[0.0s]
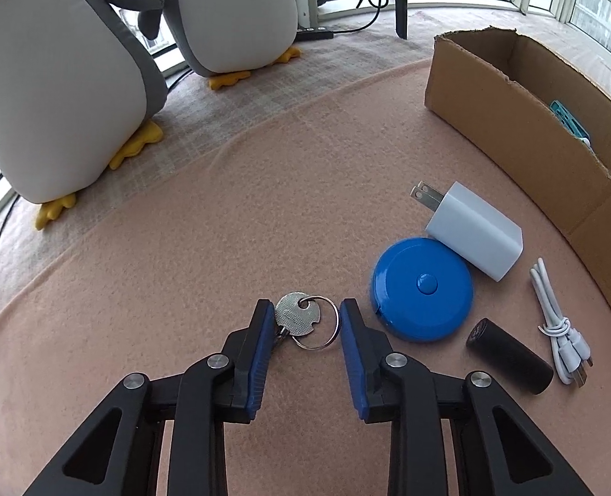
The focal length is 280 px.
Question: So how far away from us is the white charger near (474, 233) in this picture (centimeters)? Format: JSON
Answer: {"result_cm": 10.9}

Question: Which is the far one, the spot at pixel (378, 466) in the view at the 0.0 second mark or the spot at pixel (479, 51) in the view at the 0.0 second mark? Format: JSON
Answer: {"result": "spot at pixel (479, 51) in the view at the 0.0 second mark"}

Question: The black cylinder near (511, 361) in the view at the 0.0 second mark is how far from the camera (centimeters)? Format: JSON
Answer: {"result_cm": 9.5}

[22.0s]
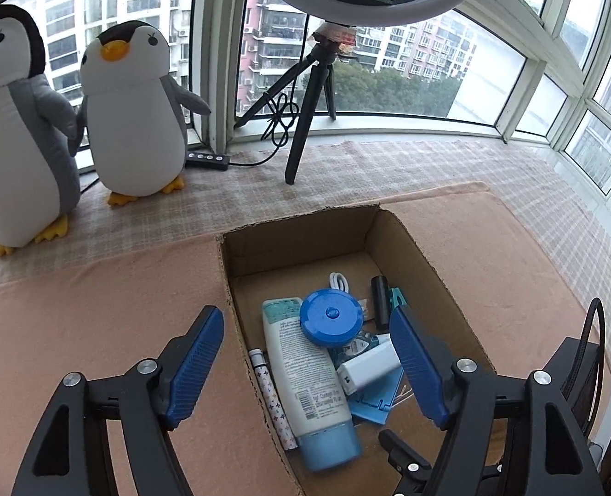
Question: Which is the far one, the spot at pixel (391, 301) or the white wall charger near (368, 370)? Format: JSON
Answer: {"result": "spot at pixel (391, 301)"}

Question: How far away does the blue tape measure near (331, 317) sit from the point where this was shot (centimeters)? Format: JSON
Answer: {"result_cm": 20.6}

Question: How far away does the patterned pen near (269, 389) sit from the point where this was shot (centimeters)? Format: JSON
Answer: {"result_cm": 18.0}

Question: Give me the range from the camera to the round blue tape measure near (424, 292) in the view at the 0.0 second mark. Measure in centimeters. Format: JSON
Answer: {"result_cm": 11.4}

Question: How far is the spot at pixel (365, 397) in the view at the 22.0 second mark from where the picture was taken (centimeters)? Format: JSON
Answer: {"result_cm": 20.2}

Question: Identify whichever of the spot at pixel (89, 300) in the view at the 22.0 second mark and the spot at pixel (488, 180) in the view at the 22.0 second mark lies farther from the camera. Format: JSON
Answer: {"result": "spot at pixel (488, 180) in the view at the 22.0 second mark"}

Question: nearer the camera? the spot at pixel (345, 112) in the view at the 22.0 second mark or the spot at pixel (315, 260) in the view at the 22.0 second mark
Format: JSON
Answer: {"result": "spot at pixel (315, 260) in the view at the 22.0 second mark"}

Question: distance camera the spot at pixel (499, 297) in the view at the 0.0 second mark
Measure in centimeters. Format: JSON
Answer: {"result_cm": 12.0}

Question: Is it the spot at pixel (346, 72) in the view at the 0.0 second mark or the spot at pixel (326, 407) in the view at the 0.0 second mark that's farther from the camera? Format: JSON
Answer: {"result": "spot at pixel (346, 72) in the view at the 0.0 second mark"}

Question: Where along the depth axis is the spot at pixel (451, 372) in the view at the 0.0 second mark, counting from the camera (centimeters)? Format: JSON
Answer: {"result_cm": 10.8}

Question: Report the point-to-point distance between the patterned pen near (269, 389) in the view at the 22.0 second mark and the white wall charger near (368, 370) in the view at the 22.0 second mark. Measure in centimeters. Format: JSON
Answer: {"result_cm": 7.2}

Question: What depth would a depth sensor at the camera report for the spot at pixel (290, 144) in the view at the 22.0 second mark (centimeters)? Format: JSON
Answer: {"result_cm": 42.9}

